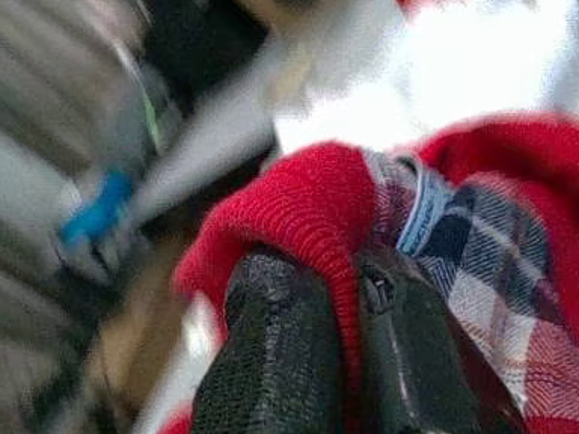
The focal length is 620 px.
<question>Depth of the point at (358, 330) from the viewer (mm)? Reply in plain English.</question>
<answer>The point at (358, 330) lies at roughly 75 mm from the camera.</answer>
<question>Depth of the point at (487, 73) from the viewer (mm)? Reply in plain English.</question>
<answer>The point at (487, 73) lies at roughly 365 mm from the camera.</answer>
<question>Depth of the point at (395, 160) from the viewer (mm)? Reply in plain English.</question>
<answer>The point at (395, 160) lies at roughly 115 mm from the camera.</answer>
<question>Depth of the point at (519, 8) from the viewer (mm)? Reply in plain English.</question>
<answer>The point at (519, 8) lies at roughly 378 mm from the camera.</answer>
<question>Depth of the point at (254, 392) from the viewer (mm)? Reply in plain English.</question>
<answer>The point at (254, 392) lies at roughly 62 mm from the camera.</answer>
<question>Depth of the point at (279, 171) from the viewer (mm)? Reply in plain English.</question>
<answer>The point at (279, 171) lies at roughly 100 mm from the camera.</answer>
